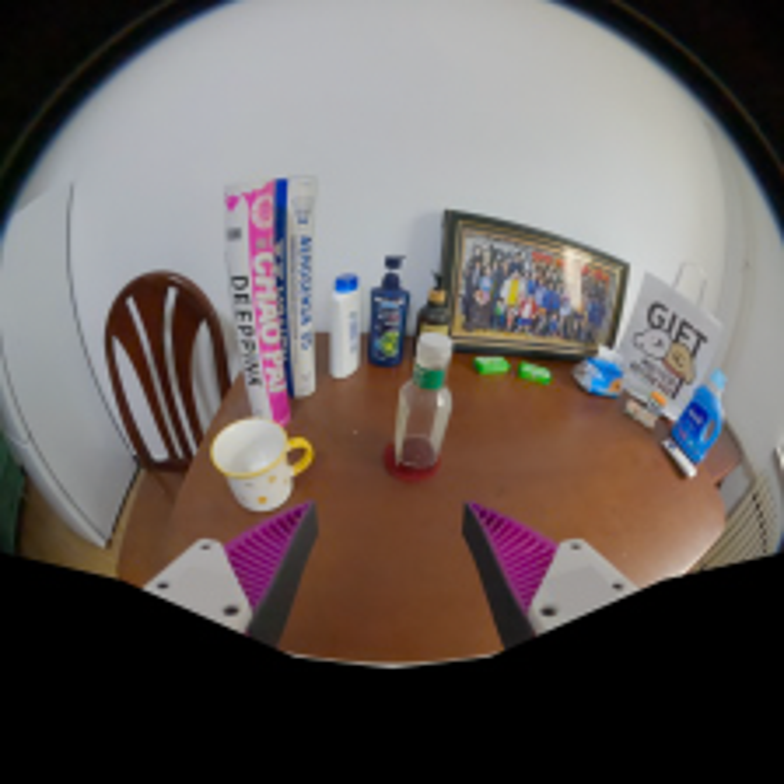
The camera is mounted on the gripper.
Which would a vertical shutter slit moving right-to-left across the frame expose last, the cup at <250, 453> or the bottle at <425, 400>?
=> The cup
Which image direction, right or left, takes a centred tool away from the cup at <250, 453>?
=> Right
